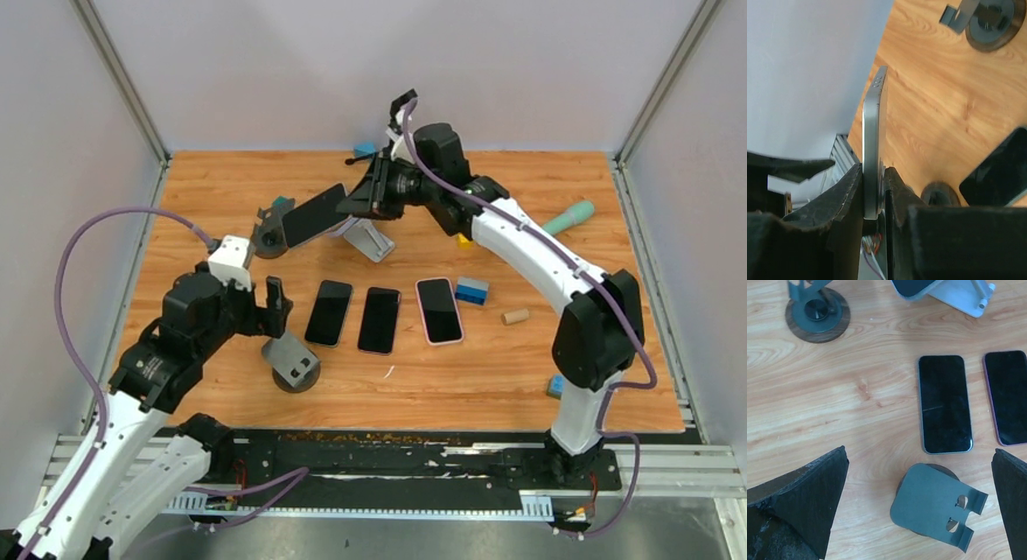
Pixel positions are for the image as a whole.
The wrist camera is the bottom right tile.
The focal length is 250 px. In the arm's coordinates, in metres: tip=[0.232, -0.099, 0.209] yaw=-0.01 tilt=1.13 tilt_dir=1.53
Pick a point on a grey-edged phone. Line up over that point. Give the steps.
Grey-edged phone: pixel (944, 402)
Spot straight below the gripper: (910, 465)
Offset right in the picture ≈ 0.052 m
Offset up in the picture ≈ 0.097 m
Picture right, in the arm's axes = (cos(yaw), sin(yaw)) = (cos(-0.01), sin(-0.01)) = (1.000, -0.010)
Picture up, in the arm's axes = (-sin(yaw), cos(yaw)) = (0.010, 1.000)
Move = offset right × picture right + offset up × picture up = 0.052 × (1.000, -0.010) + 0.097 × (0.010, 1.000) = (0.053, 0.096) m
Target = tip + move = (0.232, -0.099) + (0.053, 0.096) = (0.285, -0.003) m
Length of the move = √(0.053² + 0.096²) = 0.110 m
Lined up already (within 0.02 m)? 0.110 ≥ 0.02, so no
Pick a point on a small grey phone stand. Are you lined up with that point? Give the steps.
Small grey phone stand: pixel (932, 504)
Spot straight below the gripper: (910, 465)
Offset right in the picture ≈ 0.026 m
Offset up in the picture ≈ -0.040 m
Picture right, in the arm's axes = (cos(yaw), sin(yaw)) = (cos(-0.01), sin(-0.01)) = (1.000, -0.010)
Picture up, in the arm's axes = (-sin(yaw), cos(yaw)) = (0.010, 1.000)
Move = offset right × picture right + offset up × picture up = 0.026 × (1.000, -0.010) + (-0.040) × (0.010, 1.000) = (0.026, -0.040) m
Target = tip + move = (0.232, -0.099) + (0.026, -0.040) = (0.258, -0.139) m
Length of the move = √(0.026² + (-0.040)²) = 0.048 m
Lined up (within 0.02 m)? 0.048 ≥ 0.02, so no
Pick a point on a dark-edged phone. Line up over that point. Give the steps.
Dark-edged phone: pixel (1013, 396)
Spot straight below the gripper: (910, 465)
Offset right in the picture ≈ 0.157 m
Offset up in the picture ≈ 0.112 m
Picture right, in the arm's axes = (cos(yaw), sin(yaw)) = (cos(-0.01), sin(-0.01)) = (1.000, -0.010)
Picture up, in the arm's axes = (-sin(yaw), cos(yaw)) = (0.010, 1.000)
Move = offset right × picture right + offset up × picture up = 0.157 × (1.000, -0.010) + 0.112 × (0.010, 1.000) = (0.158, 0.110) m
Target = tip + move = (0.232, -0.099) + (0.158, 0.110) = (0.390, 0.011) m
Length of the move = √(0.158² + 0.110²) = 0.193 m
Lined up already (within 0.02 m)? 0.193 ≥ 0.02, so no
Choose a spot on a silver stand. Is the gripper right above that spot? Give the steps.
Silver stand: pixel (962, 294)
Spot straight below the gripper: (910, 465)
Offset right in the picture ≈ 0.081 m
Offset up in the picture ≈ 0.281 m
Picture right, in the arm's axes = (cos(yaw), sin(yaw)) = (cos(-0.01), sin(-0.01)) = (1.000, -0.010)
Picture up, in the arm's axes = (-sin(yaw), cos(yaw)) = (0.010, 1.000)
Move = offset right × picture right + offset up × picture up = 0.081 × (1.000, -0.010) + 0.281 × (0.010, 1.000) = (0.084, 0.280) m
Target = tip + move = (0.232, -0.099) + (0.084, 0.280) = (0.316, 0.181) m
Length of the move = √(0.084² + 0.280²) = 0.292 m
Lined up (within 0.02 m)? 0.292 ≥ 0.02, so no
